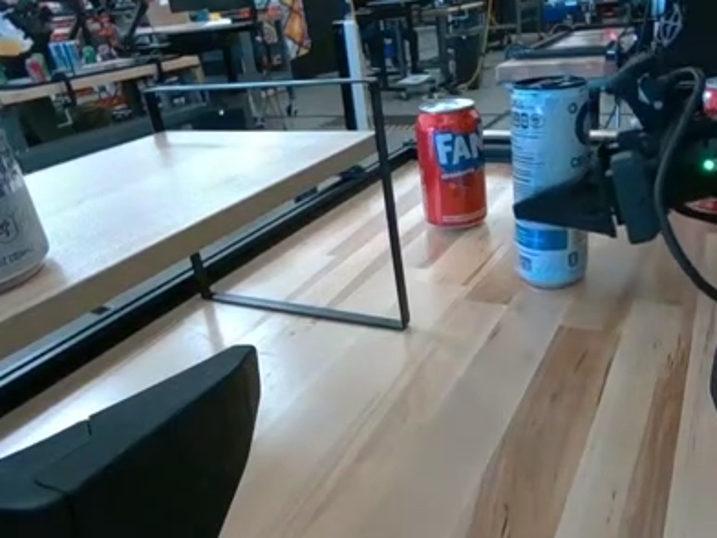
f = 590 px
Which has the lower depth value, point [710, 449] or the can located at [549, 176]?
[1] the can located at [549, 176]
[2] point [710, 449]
2
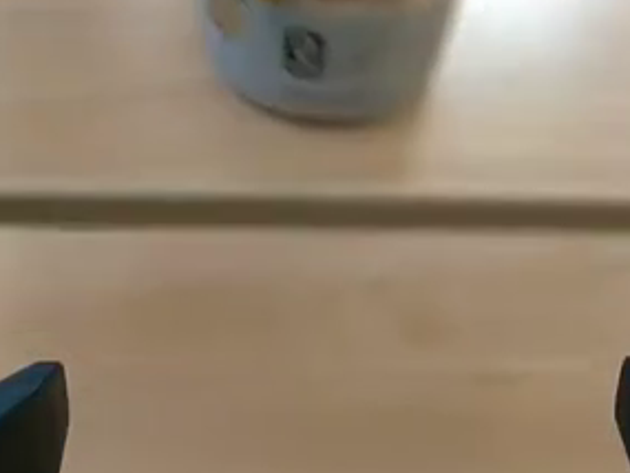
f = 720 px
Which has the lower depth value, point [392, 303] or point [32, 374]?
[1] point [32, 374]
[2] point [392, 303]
1
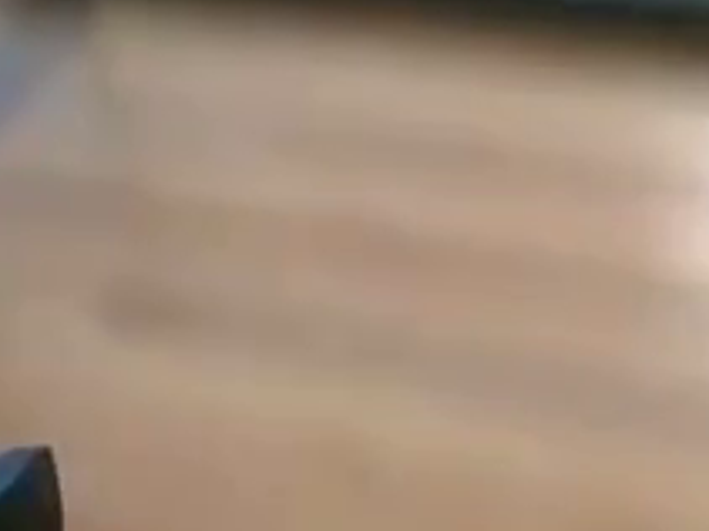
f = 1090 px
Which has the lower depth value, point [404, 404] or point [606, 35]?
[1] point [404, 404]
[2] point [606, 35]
1
